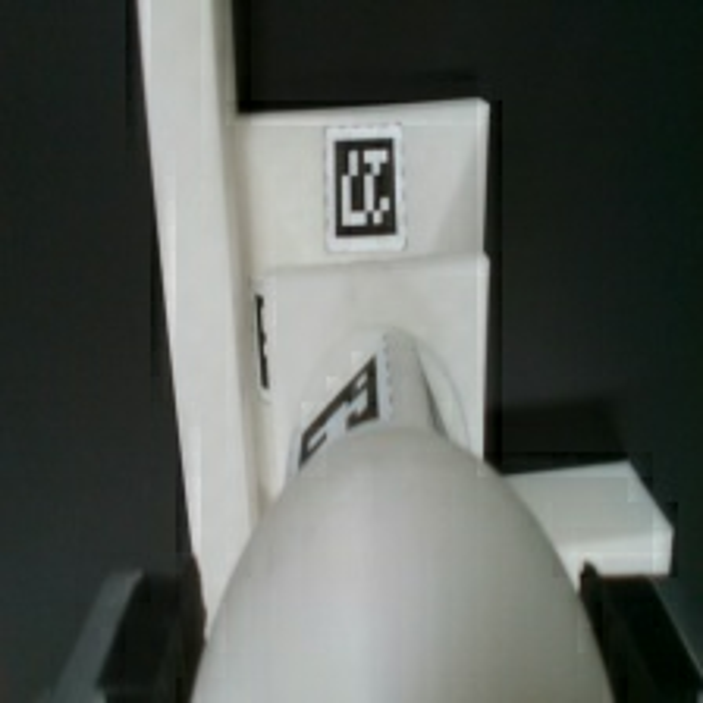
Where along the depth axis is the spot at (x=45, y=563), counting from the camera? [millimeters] About 205 millimeters.
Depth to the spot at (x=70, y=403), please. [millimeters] Approximately 192 millimeters.
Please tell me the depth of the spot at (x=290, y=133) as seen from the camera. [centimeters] 16.5 centimeters, roughly.
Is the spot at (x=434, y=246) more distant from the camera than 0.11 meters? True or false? true
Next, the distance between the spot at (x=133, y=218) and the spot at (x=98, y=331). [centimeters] Roughly 2.9 centimeters.
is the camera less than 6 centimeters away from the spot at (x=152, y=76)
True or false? false
